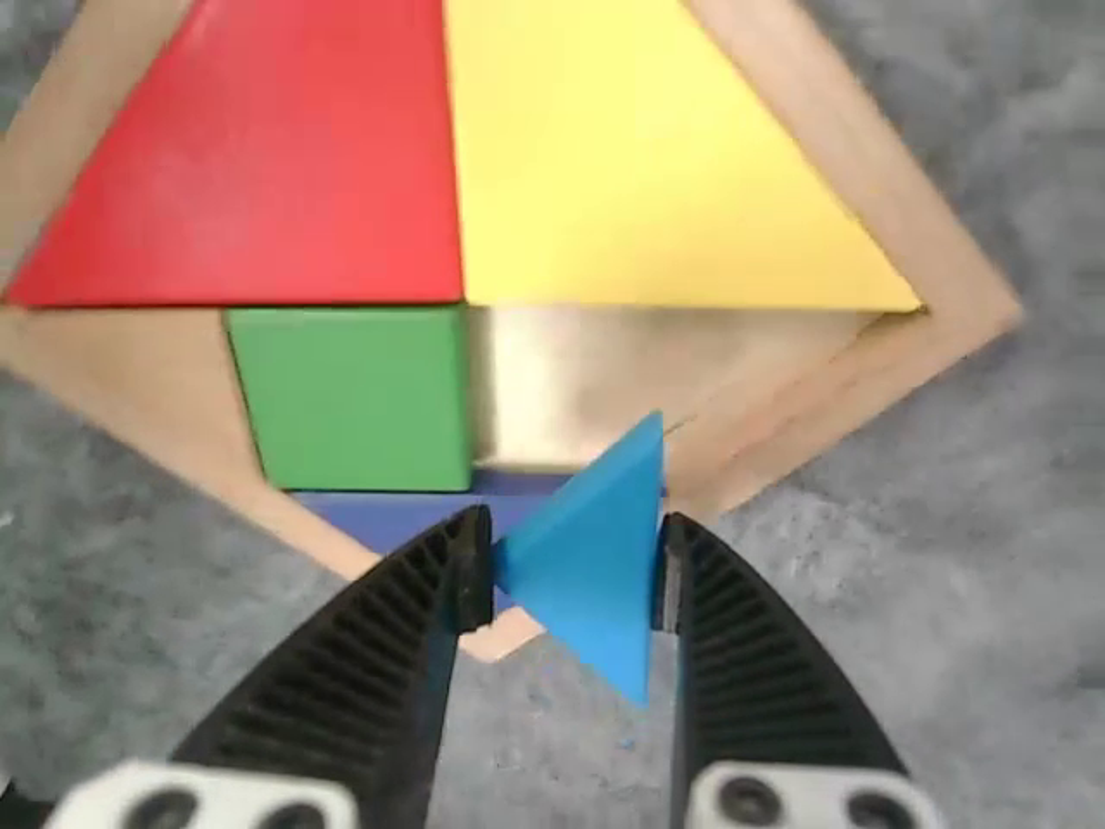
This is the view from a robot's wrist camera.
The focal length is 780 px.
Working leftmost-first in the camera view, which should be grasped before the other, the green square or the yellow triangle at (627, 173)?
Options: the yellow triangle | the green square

the green square

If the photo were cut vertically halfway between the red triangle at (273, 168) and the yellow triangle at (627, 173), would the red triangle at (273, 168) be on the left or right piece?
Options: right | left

left

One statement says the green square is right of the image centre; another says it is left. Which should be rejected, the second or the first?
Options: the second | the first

the first

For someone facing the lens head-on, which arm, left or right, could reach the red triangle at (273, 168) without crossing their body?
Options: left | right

right

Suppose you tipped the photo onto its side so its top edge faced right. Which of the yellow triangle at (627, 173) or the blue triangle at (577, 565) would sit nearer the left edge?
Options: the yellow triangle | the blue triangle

the blue triangle

